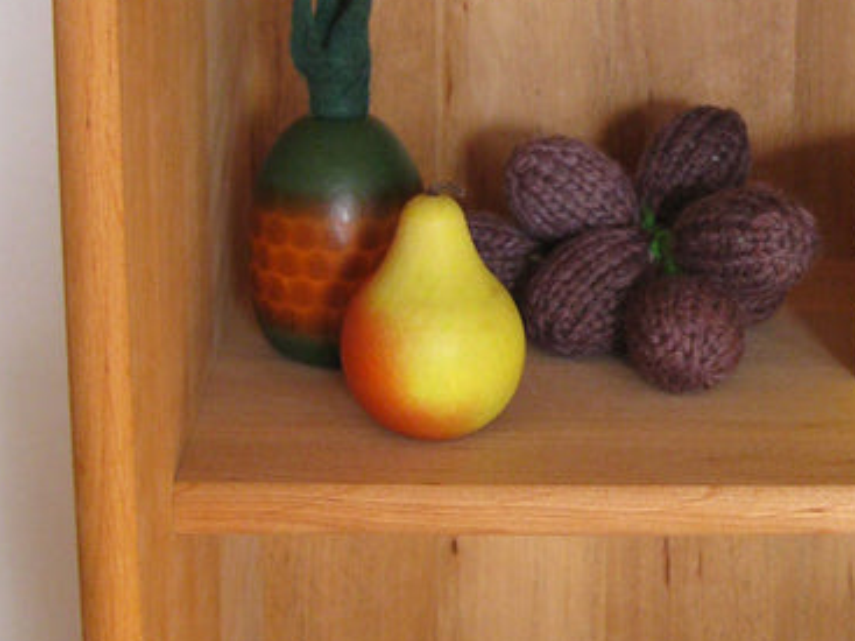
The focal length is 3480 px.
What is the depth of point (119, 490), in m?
0.819
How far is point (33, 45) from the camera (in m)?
1.098
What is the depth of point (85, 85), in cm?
79.2
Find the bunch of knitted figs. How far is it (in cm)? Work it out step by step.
Location: (648, 250)
Opposite edges: (476, 241), (811, 255)
Size in pixels = √((811 - 476)² + (255 - 241)²) = 335 px
True size ≈ 8.8 cm
Distance = focal length × true size / size in pixels = 3480 × 8.8 / 335 = 91.4 cm
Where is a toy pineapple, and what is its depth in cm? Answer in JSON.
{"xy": [324, 175], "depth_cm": 90.5}
